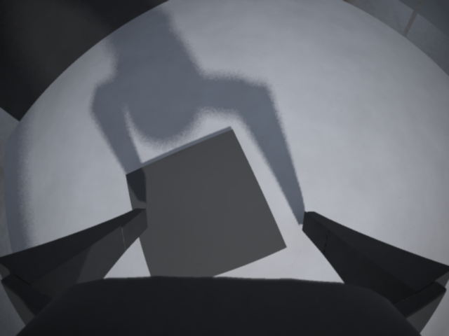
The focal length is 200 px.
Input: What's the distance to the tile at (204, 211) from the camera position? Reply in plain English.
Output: The estimated depth of the tile at (204, 211) from the camera is 13.6 centimetres.
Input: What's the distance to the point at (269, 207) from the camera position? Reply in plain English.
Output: The estimated depth of the point at (269, 207) from the camera is 13.4 centimetres.
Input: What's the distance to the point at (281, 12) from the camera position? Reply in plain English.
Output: The estimated depth of the point at (281, 12) from the camera is 22.6 centimetres.
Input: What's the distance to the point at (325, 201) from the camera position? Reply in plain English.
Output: The estimated depth of the point at (325, 201) from the camera is 13.0 centimetres.
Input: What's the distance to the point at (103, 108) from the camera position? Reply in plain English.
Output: The estimated depth of the point at (103, 108) from the camera is 19.3 centimetres.
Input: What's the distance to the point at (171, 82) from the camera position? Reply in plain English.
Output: The estimated depth of the point at (171, 82) from the camera is 19.0 centimetres.
